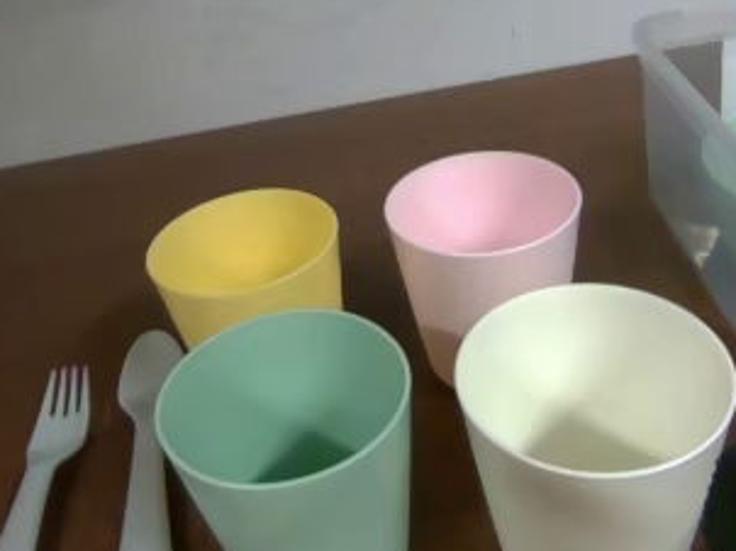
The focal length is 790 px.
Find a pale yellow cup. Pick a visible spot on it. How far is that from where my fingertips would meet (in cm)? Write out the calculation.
Where the fingertips would meet: at (332, 490), depth ≈ 9.5 cm
Pale yellow cup: at (242, 257), depth ≈ 35.2 cm
Forward = object depth - fingertip depth = 35.2 - 9.5 = 25.7 cm
Right of the fingertips ≈ -4.3 cm
Down from the fingertips ≈ -1.3 cm
Straight-line distance = √(forward² + right² + down²) = √(25.7² + (-4.3)² + (-1.3)²) = 26.1 cm
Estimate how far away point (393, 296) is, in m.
0.407
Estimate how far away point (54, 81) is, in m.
0.605
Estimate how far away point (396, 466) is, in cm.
23.5
